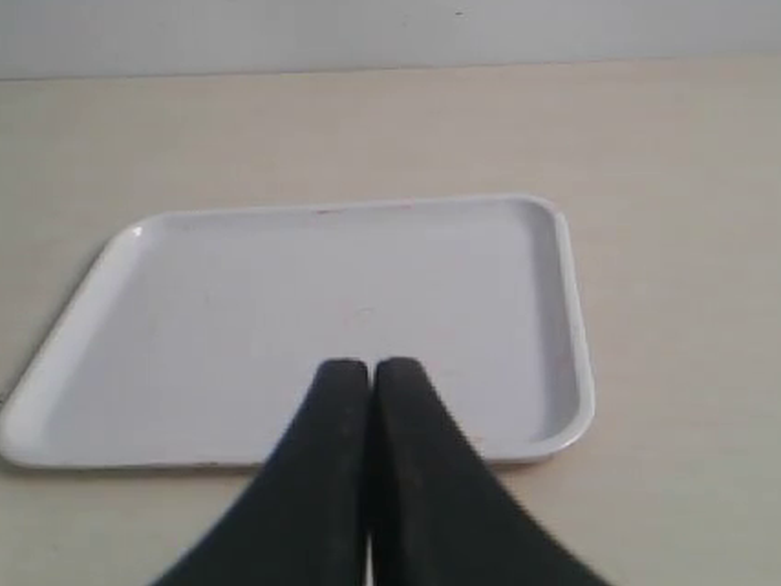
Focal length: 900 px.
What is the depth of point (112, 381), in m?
0.431
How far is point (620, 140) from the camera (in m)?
0.572
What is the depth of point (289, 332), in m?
0.443
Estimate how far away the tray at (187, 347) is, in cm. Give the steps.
Actual size ~ 26.2 cm
Edge pixels: (48, 337), (582, 327)
Size in the image = sqrt((582 - 48)**2 + (337 - 327)**2) = 534 px
Depth = focal length * actual size / size in the image = 900 * 26.2 / 534 = 44.2 cm
